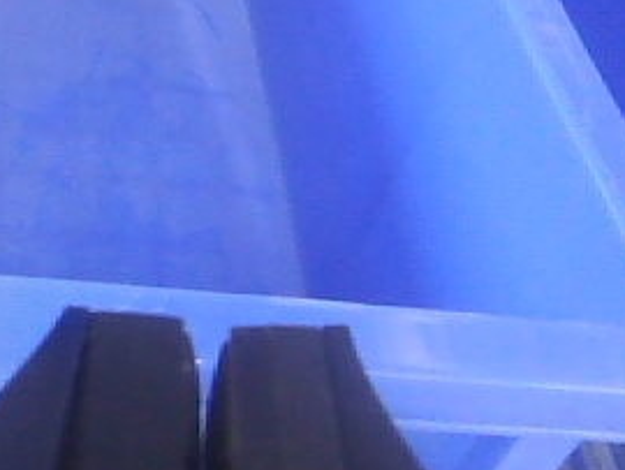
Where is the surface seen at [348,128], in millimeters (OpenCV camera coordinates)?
(13, -39, 425)

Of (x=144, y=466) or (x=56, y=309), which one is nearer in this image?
(x=144, y=466)

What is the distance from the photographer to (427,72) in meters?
0.363

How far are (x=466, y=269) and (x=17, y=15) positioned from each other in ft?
0.919

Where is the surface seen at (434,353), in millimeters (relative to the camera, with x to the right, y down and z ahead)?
(22, 21, 219)

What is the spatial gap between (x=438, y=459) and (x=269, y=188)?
23.0 centimetres

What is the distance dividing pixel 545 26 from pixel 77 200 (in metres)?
0.206

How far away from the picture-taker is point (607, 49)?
1.532ft

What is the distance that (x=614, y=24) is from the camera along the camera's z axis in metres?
0.461

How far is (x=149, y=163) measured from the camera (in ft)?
1.540

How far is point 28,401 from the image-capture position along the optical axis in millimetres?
97

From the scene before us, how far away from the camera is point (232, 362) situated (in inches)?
4.21

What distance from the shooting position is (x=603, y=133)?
0.284 m

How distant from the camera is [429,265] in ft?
1.148

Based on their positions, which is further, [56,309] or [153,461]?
[56,309]

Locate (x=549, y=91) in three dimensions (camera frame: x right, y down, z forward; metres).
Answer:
(0.059, -0.036, 0.294)

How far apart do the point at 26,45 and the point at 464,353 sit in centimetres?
33.8

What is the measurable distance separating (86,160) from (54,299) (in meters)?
0.268

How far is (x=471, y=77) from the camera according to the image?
1.095 ft
